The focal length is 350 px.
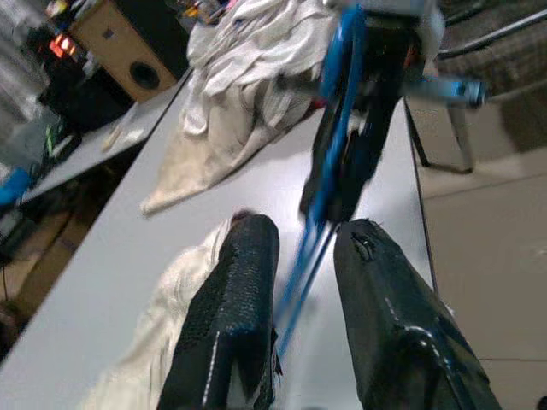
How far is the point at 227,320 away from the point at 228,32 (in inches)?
24.98

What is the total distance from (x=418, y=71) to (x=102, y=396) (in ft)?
1.440

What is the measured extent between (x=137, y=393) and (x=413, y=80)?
1.209 feet

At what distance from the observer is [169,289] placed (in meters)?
0.382

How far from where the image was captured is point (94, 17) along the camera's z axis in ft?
3.217

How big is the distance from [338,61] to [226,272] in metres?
0.130

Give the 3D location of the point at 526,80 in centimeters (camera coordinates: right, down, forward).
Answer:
(70.5, -34.4, 96.2)

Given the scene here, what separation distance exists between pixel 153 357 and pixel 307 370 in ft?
0.537

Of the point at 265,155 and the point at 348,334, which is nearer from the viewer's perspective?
the point at 348,334

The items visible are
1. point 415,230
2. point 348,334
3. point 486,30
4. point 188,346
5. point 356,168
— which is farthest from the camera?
point 486,30

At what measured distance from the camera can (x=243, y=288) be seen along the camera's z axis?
0.215 ft

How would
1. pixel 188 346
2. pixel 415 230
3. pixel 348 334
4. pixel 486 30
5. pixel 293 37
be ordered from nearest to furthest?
pixel 188 346
pixel 348 334
pixel 415 230
pixel 293 37
pixel 486 30

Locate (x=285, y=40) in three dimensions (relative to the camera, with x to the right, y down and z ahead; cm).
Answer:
(1.8, -27.2, 57.5)

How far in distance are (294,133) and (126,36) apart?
2.432 feet

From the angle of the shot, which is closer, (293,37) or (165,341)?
(165,341)

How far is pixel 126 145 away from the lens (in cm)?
102.2

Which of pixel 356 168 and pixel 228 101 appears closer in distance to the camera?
pixel 356 168

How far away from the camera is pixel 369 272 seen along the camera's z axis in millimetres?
72

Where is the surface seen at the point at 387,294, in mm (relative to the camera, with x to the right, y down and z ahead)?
(21, 17, 65)

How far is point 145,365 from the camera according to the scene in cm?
36.9

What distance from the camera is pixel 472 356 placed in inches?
2.32

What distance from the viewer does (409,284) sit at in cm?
6.7

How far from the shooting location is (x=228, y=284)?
0.066 meters
